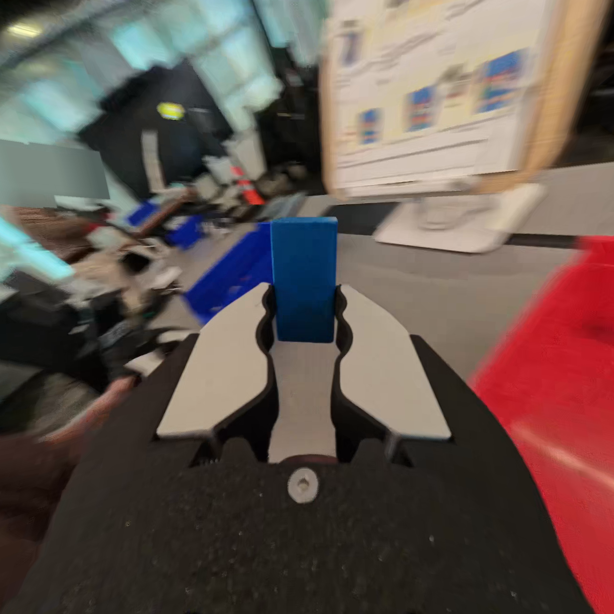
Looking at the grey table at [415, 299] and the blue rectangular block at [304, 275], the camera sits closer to the blue rectangular block.
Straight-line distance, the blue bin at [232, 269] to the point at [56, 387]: 4096 millimeters.
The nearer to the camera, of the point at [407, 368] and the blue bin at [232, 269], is the point at [407, 368].
